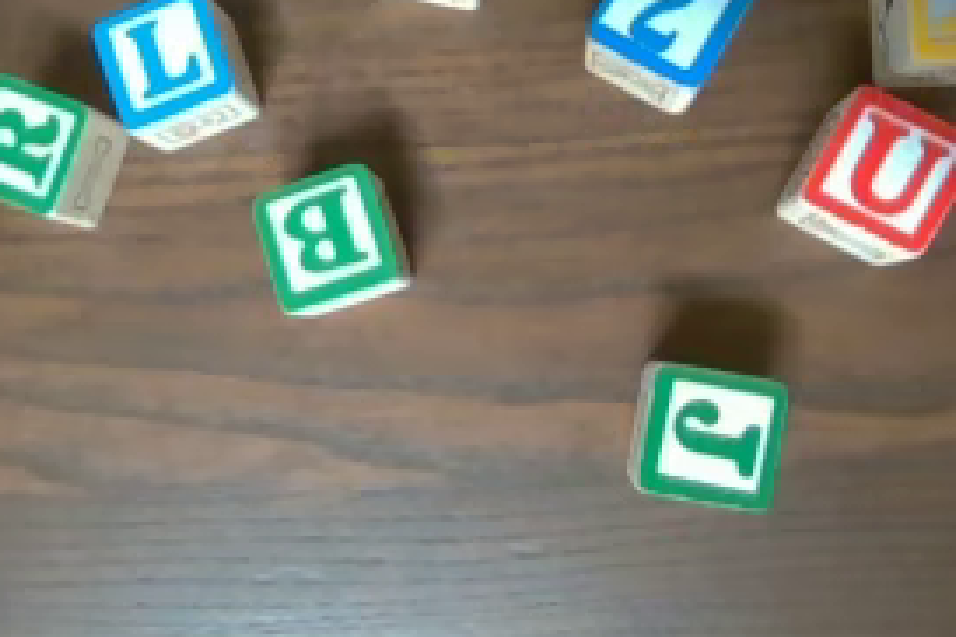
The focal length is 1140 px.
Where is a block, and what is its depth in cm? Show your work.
Position in the image: (887, 169)
Edge pixels: (815, 147), (947, 213)
Span in pixels = √((947 - 815)² + (213 - 147)²) = 148 px
Physical span ≈ 3.2 cm
Distance from the camera = focal length · physical span / span in pixels = 1140 · 3.2 / 148 = 24.6 cm
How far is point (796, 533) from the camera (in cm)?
28.6
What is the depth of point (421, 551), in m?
0.301
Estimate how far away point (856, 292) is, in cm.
28.4
